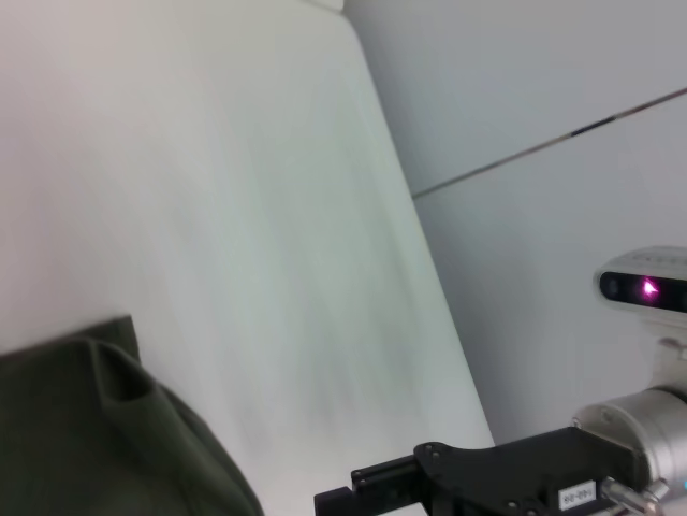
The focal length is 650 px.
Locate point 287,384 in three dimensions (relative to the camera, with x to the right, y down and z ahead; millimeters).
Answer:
(-32, 79, 424)

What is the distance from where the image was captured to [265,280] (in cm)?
43.7

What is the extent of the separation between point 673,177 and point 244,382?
43.6cm

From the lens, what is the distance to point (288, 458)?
40.4 cm

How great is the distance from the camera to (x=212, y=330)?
1.245 ft

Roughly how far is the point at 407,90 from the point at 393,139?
0.170 feet

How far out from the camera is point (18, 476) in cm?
25.0

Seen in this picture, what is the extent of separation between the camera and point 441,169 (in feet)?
2.267

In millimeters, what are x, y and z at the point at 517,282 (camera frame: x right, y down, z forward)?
(187, 20, 677)

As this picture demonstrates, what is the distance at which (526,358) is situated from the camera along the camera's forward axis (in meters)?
0.691

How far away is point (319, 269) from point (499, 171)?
0.859 ft

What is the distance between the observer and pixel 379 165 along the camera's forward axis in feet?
2.114

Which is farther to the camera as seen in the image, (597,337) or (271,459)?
(597,337)

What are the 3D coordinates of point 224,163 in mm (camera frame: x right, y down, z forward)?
(-74, -66, 435)

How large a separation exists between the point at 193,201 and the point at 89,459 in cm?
17.3

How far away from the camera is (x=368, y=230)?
0.586 metres

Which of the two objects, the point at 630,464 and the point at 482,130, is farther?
the point at 482,130

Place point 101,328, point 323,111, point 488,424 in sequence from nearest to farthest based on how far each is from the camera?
point 101,328, point 323,111, point 488,424

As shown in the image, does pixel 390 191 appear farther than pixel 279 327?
Yes

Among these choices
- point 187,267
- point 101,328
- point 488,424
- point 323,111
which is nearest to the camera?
point 101,328

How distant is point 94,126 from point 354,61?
0.373 metres

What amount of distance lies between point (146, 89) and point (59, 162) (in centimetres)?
8.9

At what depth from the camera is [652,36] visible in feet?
1.895
